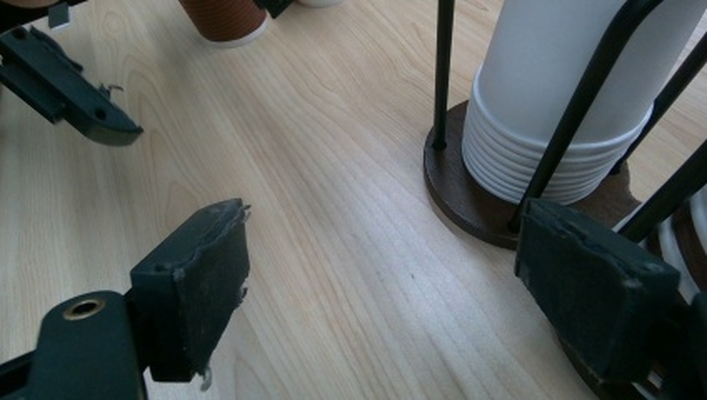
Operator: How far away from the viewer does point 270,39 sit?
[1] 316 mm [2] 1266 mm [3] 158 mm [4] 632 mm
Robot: 1
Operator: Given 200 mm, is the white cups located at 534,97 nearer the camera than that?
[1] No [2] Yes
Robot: 2
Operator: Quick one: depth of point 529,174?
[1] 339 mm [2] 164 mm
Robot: 2
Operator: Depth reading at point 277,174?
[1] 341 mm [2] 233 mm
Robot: 2
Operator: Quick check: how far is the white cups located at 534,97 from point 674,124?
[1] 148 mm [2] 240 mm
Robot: 1
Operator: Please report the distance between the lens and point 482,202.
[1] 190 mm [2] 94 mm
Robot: 1
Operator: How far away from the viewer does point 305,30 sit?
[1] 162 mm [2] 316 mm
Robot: 2
